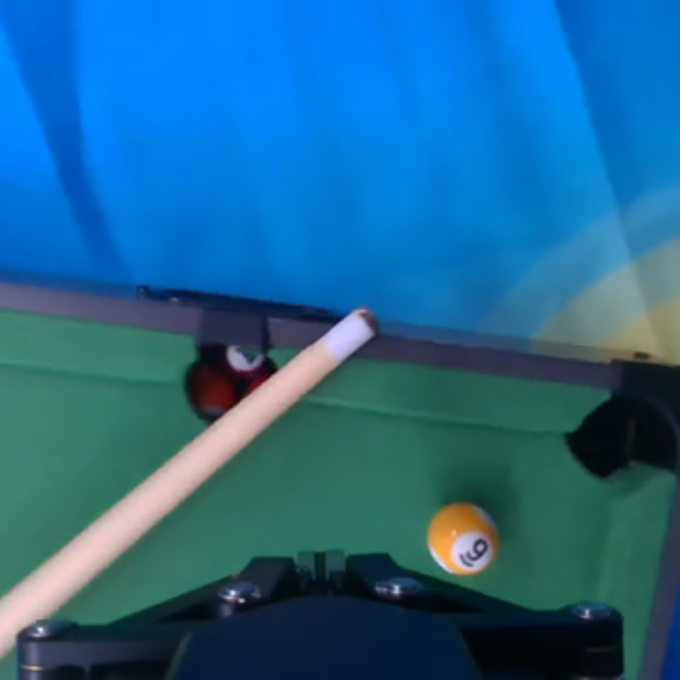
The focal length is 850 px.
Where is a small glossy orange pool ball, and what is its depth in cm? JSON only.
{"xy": [463, 531], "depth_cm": 30.4}
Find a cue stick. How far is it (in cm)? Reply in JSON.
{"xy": [31, 603], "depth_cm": 29.1}
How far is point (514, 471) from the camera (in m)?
0.33
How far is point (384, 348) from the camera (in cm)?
30.2
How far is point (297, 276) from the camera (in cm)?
36.9
